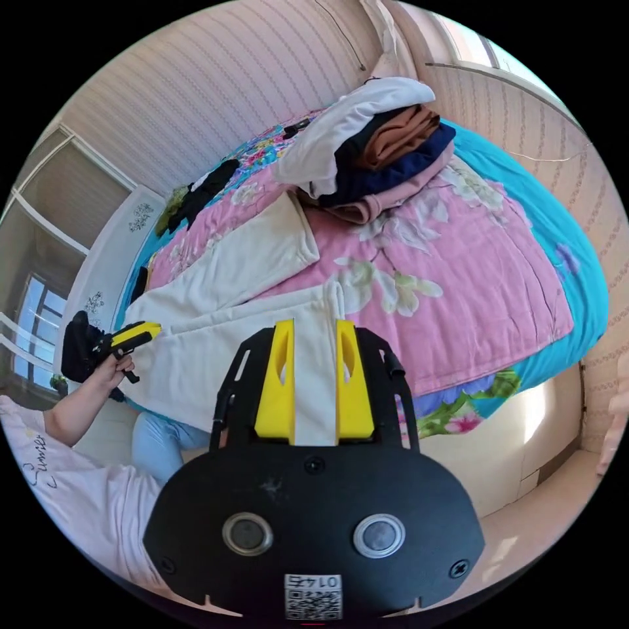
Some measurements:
> I want to know how far the spot at pixel (x=198, y=234) is from the camera.
Looks like 54.8 cm.
> Need depth of the spot at pixel (x=254, y=318) from the camera.
I'd say 27.9 cm.
> Say the depth of the spot at pixel (x=188, y=279).
Approximately 43.8 cm.
> What's the depth of the spot at pixel (x=437, y=337) in this frame?
The depth is 18.2 cm.
> Between the spot at pixel (x=362, y=253) and the spot at pixel (x=270, y=186), what's the distance?
It's about 39.2 cm.
> How far from the spot at pixel (x=437, y=337) is the spot at pixel (x=198, y=234)?
Approximately 75.2 cm.
> Which of the two, the spot at pixel (x=270, y=186) or the spot at pixel (x=280, y=221), is further from the camera?
The spot at pixel (x=270, y=186) is farther.
> What's the spatial distance between the spot at pixel (x=254, y=318) and the spot at pixel (x=280, y=221)?
Best guess: 20.9 cm.
